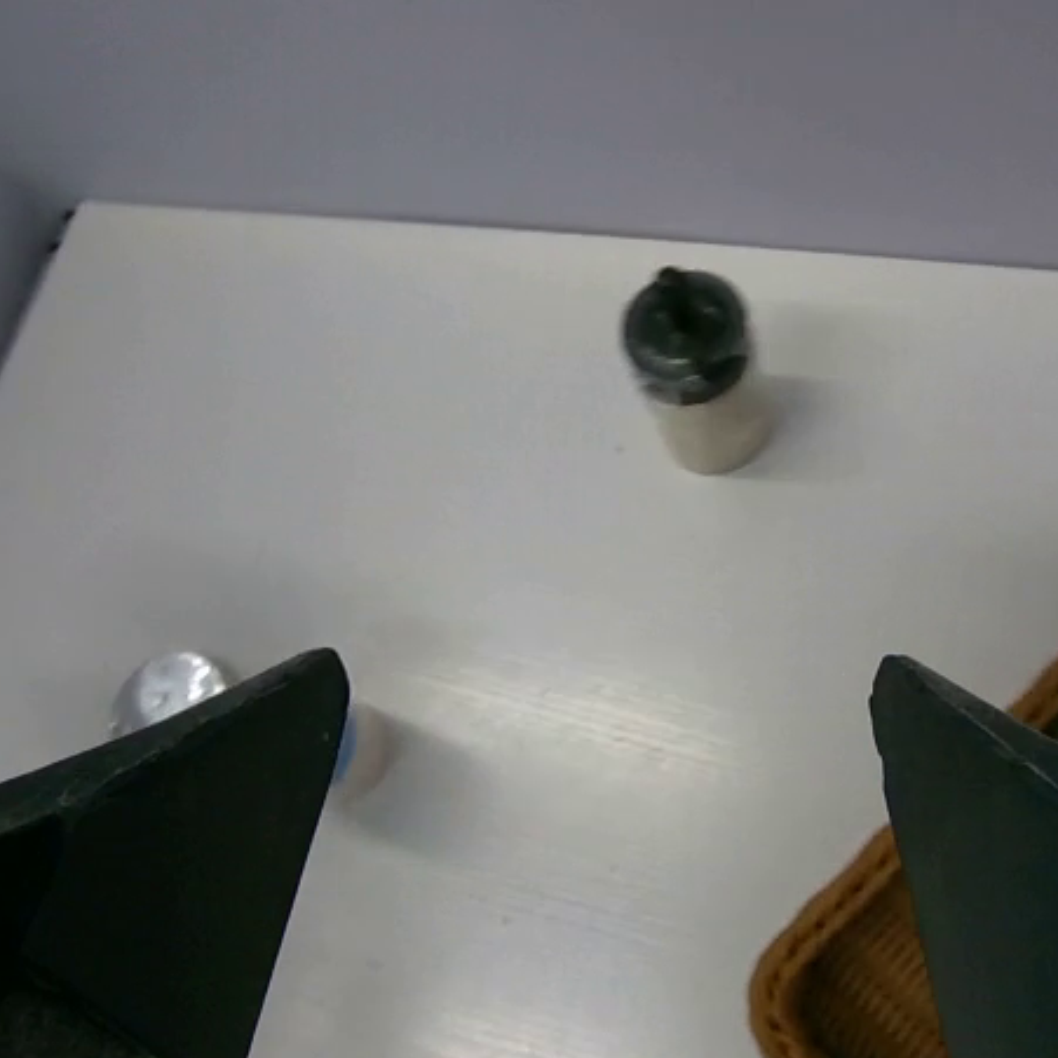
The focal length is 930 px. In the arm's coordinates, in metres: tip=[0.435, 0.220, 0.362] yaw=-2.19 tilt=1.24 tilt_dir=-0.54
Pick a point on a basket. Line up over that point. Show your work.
Basket: pixel (866, 998)
Going straight down, the gripper lands at: (793, 825)
Error right in the picture ≈ 0.029 m
Error up in the picture ≈ -0.077 m
Picture right, in the arm's axes = (cos(yaw), sin(yaw)) = (cos(-2.19), sin(-2.19)) = (-0.580, -0.814)
Picture up, in the arm's axes = (-sin(yaw), cos(yaw)) = (0.814, -0.580)
Move = error right * picture right + error up * picture up = 0.029 * (-0.580, -0.814) + (-0.077) * (0.814, -0.580) = (-0.079, 0.021) m
New position = tip + move = (0.435, 0.220) + (-0.079, 0.021) = (0.356, 0.241) m
Length of the move = sqrt((-0.079)^2 + 0.021^2) = 0.082 m
Lined up to begin with (within 0.02 m)? 0.082 >= 0.02, so no
